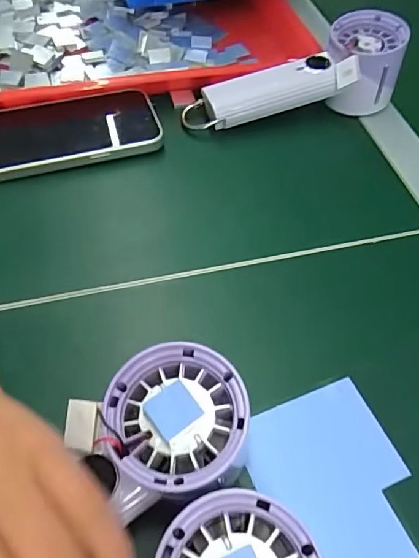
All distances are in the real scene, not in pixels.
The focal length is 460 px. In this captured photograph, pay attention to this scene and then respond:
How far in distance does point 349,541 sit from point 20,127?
371 mm

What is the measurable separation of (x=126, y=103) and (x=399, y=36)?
0.781ft

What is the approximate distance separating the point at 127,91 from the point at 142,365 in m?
0.276

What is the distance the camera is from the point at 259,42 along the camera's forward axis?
482 mm

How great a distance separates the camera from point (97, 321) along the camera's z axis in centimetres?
31.5

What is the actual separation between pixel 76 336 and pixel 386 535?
0.218 metres

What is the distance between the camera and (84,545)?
14.9 cm

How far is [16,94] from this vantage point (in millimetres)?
370

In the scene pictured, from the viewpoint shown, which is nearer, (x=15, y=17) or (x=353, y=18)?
(x=353, y=18)

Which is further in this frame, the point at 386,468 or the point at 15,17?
the point at 15,17

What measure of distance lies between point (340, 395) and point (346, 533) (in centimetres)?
7.1

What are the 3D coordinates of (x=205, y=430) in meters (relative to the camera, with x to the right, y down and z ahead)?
(-0.002, 0.066, 0.200)

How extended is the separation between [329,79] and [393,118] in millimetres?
79

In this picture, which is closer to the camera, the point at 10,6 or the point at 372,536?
the point at 372,536

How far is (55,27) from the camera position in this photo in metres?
0.448

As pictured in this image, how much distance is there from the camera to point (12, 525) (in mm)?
144

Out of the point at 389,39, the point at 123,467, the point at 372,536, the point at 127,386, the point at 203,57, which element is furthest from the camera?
the point at 203,57

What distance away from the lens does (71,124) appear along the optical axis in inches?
15.11

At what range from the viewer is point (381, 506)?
241 mm

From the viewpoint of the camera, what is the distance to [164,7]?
46.4 cm

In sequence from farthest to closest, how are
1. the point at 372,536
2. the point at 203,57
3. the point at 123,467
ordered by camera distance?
the point at 203,57 → the point at 372,536 → the point at 123,467

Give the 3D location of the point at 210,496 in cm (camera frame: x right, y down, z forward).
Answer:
(0.0, 8.5, 17.9)

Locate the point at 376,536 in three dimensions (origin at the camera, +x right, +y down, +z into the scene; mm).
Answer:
(84, 131, 234)
